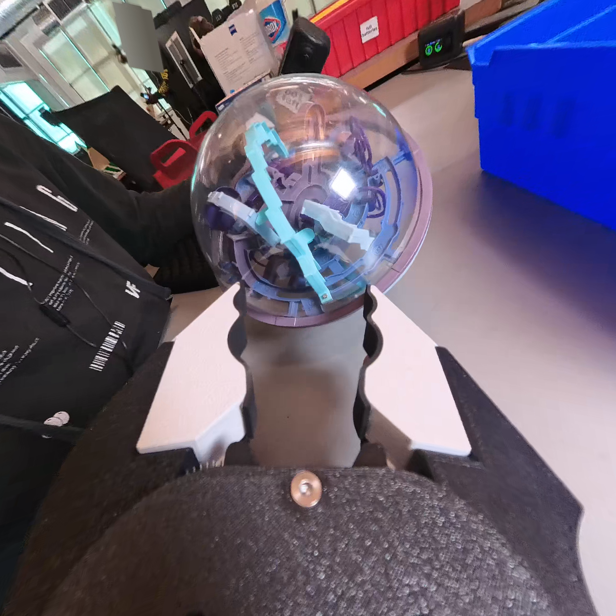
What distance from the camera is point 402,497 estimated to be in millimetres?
48

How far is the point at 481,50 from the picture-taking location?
206mm

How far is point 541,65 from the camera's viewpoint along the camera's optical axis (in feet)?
0.525

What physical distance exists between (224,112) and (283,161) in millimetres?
50

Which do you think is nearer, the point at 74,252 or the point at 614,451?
the point at 614,451

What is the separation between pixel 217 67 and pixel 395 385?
1289mm

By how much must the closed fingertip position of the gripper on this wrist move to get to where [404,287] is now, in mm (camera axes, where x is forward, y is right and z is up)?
(63, 80, 3)

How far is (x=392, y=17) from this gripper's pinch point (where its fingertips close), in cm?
78.9

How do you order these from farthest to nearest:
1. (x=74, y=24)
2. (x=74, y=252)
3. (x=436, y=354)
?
1. (x=74, y=24)
2. (x=74, y=252)
3. (x=436, y=354)

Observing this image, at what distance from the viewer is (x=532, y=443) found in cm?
12.6

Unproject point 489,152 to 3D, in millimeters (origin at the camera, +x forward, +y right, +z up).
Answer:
(244, 171, 147)

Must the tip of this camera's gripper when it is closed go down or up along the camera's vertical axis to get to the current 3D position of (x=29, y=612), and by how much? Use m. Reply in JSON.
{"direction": "down", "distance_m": 0.060}

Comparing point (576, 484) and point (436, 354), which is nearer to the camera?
point (436, 354)

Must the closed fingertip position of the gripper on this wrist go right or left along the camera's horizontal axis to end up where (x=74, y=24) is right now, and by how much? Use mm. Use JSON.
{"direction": "left", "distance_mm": 4315}

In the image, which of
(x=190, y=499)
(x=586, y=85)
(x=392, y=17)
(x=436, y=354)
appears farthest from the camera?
(x=392, y=17)

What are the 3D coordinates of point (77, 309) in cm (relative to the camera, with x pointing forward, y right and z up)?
(24.3, -21.6, -0.1)

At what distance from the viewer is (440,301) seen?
19.4cm

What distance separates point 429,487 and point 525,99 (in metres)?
0.260

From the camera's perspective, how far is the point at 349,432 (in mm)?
163

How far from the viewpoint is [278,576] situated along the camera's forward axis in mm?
40

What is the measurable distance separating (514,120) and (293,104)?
0.183 m

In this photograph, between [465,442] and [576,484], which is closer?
[465,442]

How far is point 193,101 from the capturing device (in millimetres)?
2621

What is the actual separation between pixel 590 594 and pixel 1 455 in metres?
0.327

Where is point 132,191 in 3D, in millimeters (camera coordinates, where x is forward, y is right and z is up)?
(410, -278, 184)

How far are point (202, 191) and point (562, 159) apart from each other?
0.800ft

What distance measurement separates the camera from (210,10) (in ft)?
16.066
